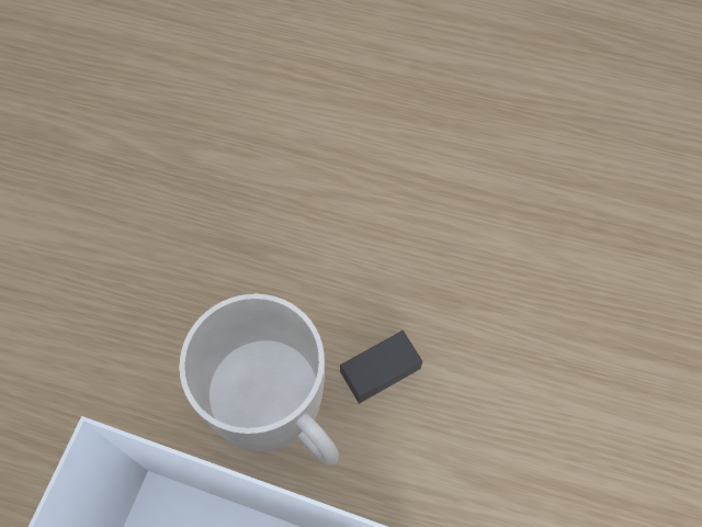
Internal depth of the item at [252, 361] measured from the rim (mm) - 72mm
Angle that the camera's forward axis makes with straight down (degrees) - 24°
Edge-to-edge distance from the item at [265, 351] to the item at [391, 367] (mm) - 13mm
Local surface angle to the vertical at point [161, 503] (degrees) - 90°
